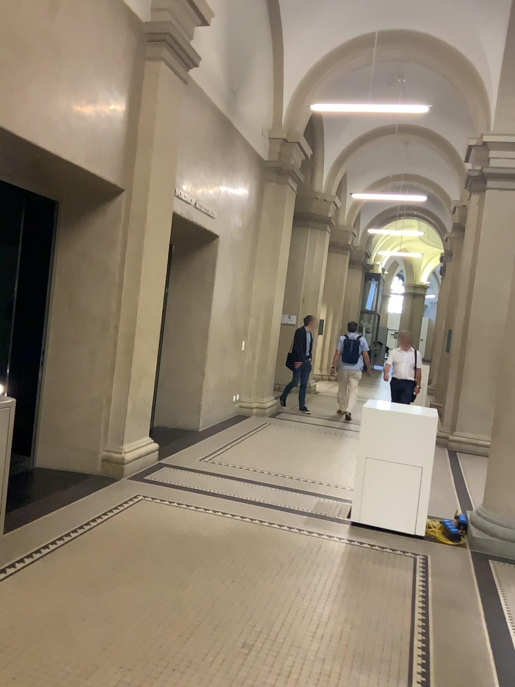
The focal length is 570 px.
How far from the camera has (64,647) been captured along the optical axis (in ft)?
8.61

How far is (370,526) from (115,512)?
2033 mm

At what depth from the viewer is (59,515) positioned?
414cm

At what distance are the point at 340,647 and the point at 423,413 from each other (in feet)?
7.35

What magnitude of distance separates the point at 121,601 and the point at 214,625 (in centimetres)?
53

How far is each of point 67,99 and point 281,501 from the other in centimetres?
371

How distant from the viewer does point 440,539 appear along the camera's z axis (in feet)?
14.9

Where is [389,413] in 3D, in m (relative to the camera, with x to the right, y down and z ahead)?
(1.10, 0.64, 4.73)

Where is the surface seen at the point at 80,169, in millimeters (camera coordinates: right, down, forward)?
(-1439, -1364, 4660)

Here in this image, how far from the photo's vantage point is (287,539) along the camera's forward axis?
167 inches

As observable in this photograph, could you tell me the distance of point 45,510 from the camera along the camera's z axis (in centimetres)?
422

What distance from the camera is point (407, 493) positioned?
467cm

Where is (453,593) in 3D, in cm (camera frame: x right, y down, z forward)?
(124, 162, 360)

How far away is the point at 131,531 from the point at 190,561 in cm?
59

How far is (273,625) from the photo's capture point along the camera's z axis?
9.89ft

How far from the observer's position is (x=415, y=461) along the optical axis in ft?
15.2

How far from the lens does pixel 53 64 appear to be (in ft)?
13.7
